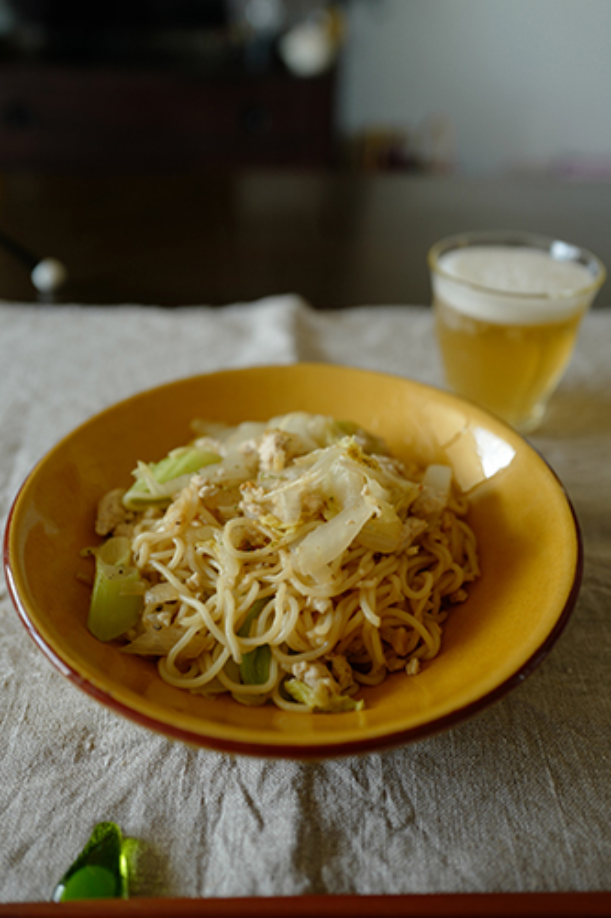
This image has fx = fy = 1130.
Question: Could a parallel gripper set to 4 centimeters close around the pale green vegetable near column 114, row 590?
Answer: yes

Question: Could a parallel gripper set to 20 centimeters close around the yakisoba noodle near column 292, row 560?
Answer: yes

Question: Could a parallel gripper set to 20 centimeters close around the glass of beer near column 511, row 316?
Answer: yes

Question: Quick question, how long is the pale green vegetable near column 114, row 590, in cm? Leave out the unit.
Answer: 3.7

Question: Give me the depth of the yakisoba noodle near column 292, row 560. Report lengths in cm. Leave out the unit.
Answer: 40.5

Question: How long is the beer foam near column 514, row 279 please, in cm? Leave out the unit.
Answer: 7.7

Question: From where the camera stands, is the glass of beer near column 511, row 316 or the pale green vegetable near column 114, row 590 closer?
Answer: pale green vegetable

